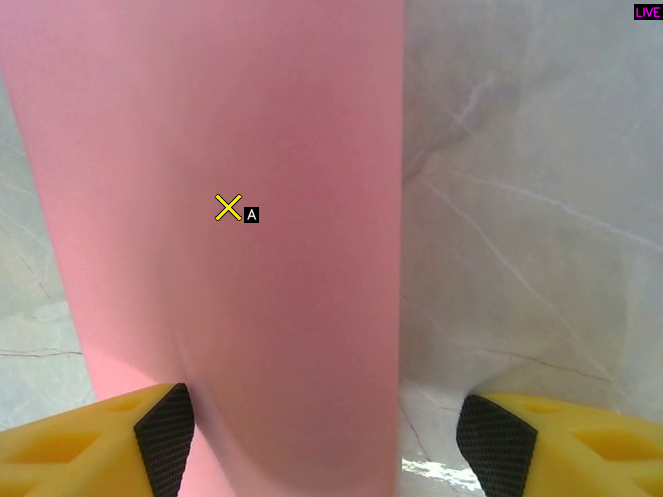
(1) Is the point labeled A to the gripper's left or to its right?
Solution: Left, that's it.
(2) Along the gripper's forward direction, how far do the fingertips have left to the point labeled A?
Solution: 0.7 centimeters along the approach axis.
